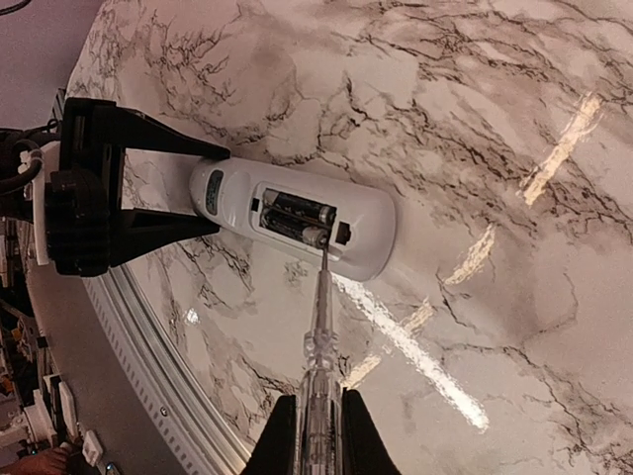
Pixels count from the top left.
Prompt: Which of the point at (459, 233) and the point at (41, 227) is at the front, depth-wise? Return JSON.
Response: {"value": "point at (41, 227)"}

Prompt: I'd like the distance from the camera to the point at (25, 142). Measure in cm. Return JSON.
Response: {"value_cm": 14.7}

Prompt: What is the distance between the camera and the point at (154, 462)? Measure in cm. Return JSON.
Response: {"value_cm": 32.7}

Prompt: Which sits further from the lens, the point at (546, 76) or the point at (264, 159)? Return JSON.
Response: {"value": "point at (264, 159)"}

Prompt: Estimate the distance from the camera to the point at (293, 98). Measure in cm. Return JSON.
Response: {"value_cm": 19.3}

